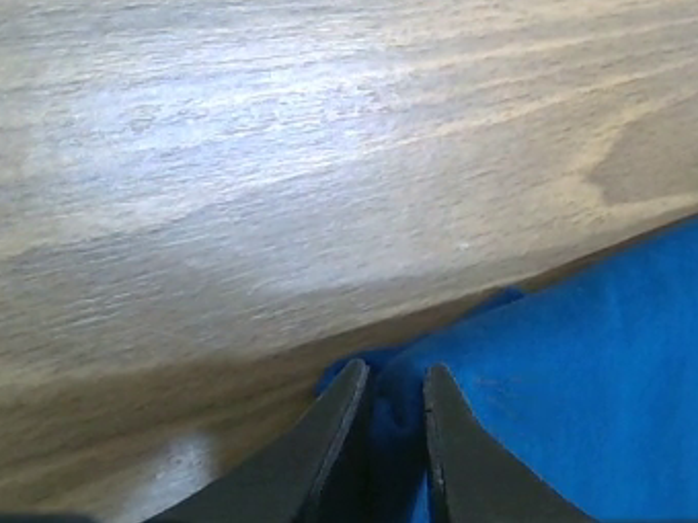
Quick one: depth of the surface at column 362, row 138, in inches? 6.8
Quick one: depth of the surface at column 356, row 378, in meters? 0.134
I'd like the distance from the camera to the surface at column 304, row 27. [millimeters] 163
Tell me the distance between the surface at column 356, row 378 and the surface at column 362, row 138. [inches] 2.3
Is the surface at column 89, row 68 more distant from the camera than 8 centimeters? Yes
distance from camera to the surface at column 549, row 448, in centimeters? 18.2
